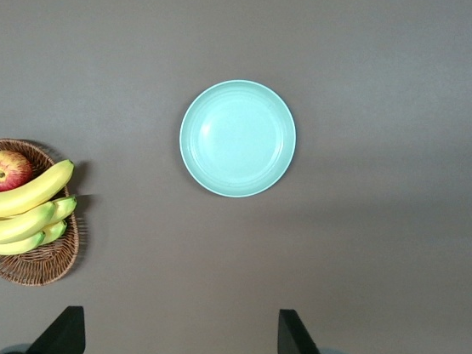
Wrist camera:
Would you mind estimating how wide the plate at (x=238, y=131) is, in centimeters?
19.9
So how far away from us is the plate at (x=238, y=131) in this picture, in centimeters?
58.1
